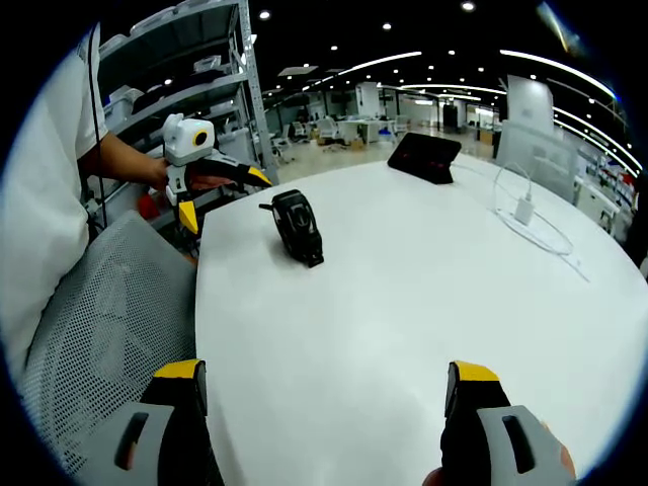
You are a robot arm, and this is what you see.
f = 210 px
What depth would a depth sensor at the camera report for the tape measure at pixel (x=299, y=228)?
The depth of the tape measure at pixel (x=299, y=228) is 27.7 cm.

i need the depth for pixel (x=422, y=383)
Along the camera's viewing axis, pixel (x=422, y=383) is 14.5 cm out.

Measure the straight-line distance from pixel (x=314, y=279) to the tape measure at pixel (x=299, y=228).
The tape measure at pixel (x=299, y=228) lies at a distance from pixel (x=314, y=279) of about 7.0 cm.

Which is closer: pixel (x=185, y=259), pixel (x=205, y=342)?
The nearer to the camera, of pixel (x=185, y=259) and pixel (x=205, y=342), is pixel (x=205, y=342).

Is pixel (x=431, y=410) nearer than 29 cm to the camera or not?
yes

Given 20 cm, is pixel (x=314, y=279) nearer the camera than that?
no

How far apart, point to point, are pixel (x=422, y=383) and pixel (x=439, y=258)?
Measured in 3D, the distance from pixel (x=422, y=383) to pixel (x=439, y=258) is 16.9 cm.

